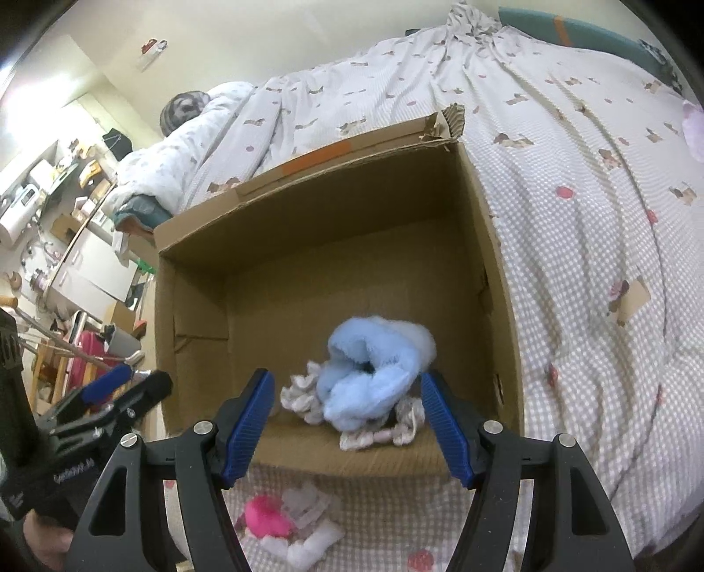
If I drew a straight line from point x=276, y=423 to point x=254, y=126, how long would it be?
A. 139.0 inches
B. 30.7 inches
C. 14.4 inches
D. 65.3 inches
=> B
Judge whether point x=254, y=126 lies more than 10 inches away from the camera.
A. Yes
B. No
=> A
Depth of point x=514, y=251 from the viewer?
A. 13.1 inches
B. 8.9 inches
=> B
Check if point x=232, y=173 is closer to camera than point x=276, y=423.
A. Yes
B. No
=> B
Say which is more distant from the camera: point x=540, y=139 or point x=460, y=433.
A. point x=540, y=139
B. point x=460, y=433
=> A
Distance from camera to point x=451, y=147: does it exceed 9.8 inches?
A. Yes
B. No
=> B
